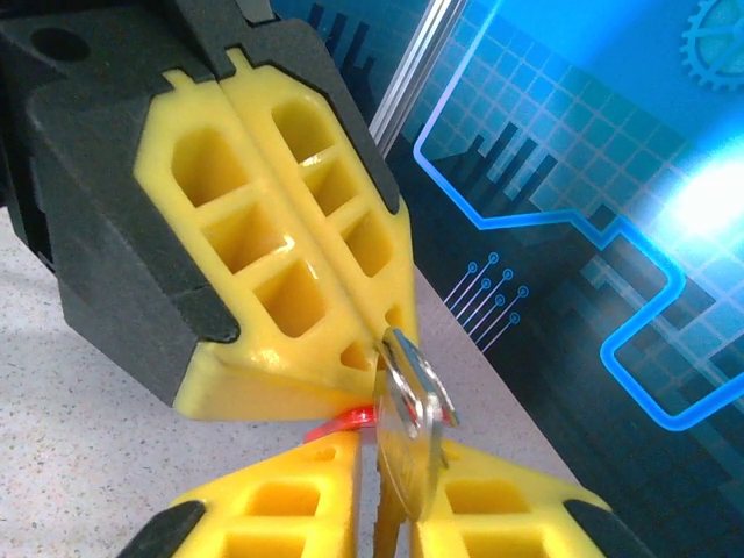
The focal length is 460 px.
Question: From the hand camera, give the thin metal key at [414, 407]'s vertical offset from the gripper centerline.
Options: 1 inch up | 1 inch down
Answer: 1 inch up

